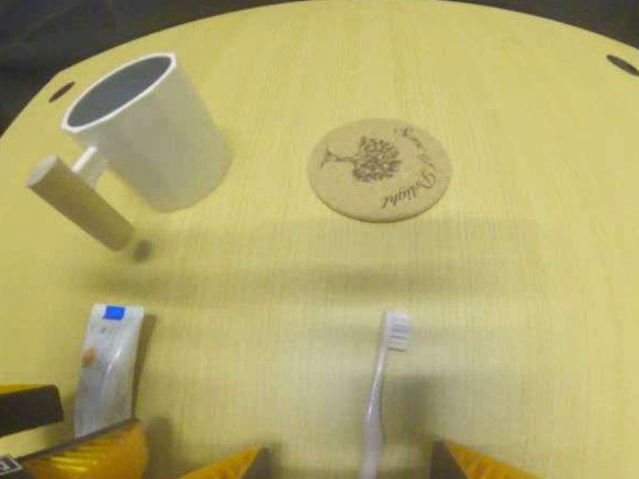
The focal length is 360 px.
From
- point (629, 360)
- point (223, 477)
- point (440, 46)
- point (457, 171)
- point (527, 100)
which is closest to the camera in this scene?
point (223, 477)

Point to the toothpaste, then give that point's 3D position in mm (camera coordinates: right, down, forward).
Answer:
[108, 366], at (-109, 67, 145)

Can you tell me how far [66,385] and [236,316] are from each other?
0.14 meters

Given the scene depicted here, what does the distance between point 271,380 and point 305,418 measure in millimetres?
27

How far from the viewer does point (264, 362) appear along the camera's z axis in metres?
0.16

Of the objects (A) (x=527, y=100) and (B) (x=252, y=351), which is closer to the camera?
(B) (x=252, y=351)

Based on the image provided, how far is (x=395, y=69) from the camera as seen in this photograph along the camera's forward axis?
27.8 cm

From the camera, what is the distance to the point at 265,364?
0.16 m

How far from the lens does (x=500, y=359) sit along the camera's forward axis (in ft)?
0.48

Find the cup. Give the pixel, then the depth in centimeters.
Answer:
(144, 131), 15.3 centimeters

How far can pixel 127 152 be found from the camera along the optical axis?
157 millimetres

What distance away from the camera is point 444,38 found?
12.19 inches

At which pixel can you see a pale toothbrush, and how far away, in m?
(371,437), 0.135 m

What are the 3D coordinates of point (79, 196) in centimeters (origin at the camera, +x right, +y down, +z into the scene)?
(-11.2, -2.8, 13.6)

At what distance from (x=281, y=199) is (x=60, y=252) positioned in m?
0.19

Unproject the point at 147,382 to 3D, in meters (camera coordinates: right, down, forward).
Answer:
(-0.099, 0.085, 0.164)

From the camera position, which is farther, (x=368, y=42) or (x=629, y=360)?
(x=368, y=42)

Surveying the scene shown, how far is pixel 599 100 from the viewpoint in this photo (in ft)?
0.79

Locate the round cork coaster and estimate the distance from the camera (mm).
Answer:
(379, 168), 209 mm

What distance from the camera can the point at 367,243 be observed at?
0.19m

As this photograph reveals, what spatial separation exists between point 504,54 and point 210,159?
31.8cm
